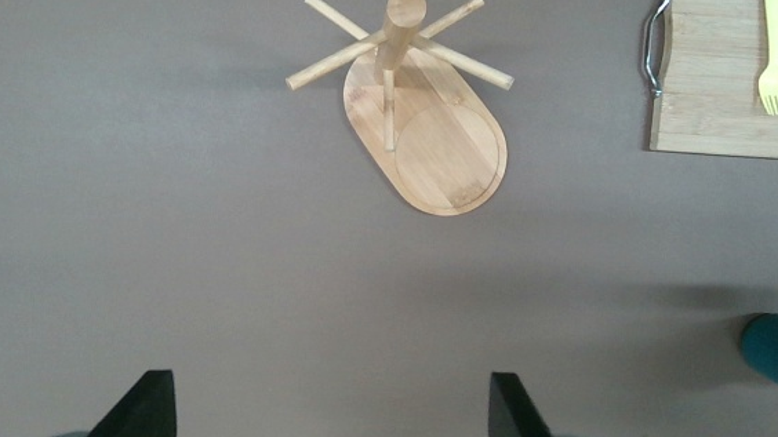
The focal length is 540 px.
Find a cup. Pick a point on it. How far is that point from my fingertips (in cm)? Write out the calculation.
Where the fingertips would meet: pixel (332, 403), depth ≈ 16.4 cm
Cup: pixel (775, 350), depth ≈ 59.4 cm
Forward = object depth - fingertip depth = 59.4 - 16.4 = 43.0 cm
Right of the fingertips ≈ 47.0 cm
Down from the fingertips ≈ 10.5 cm
Straight-line distance = √(forward² + right² + down²) = √(43.0² + 47.0² + 10.5²) = 64.6 cm
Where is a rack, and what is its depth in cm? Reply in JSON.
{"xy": [437, 128], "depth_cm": 60.7}
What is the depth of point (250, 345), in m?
0.63
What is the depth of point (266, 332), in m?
0.63
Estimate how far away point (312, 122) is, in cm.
61.2
